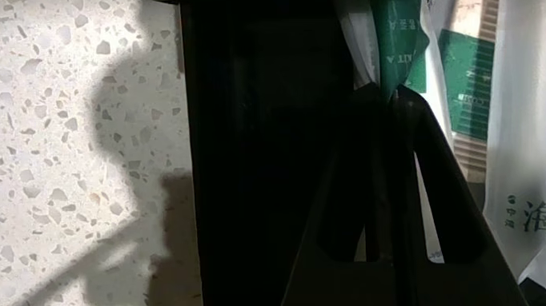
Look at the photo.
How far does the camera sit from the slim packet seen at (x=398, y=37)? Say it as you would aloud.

one hundred twenty-seven millimetres

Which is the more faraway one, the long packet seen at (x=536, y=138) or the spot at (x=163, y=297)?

the spot at (x=163, y=297)

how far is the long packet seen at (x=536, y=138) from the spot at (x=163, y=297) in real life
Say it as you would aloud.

one hundred thirty-eight millimetres

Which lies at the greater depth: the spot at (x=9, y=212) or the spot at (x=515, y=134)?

the spot at (x=9, y=212)

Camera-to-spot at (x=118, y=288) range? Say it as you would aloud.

one hundred ninety-eight millimetres

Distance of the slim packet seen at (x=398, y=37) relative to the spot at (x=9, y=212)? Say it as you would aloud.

one hundred fifty-one millimetres

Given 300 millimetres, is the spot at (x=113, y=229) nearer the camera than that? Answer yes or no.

yes

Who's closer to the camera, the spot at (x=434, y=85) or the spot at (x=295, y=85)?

the spot at (x=434, y=85)

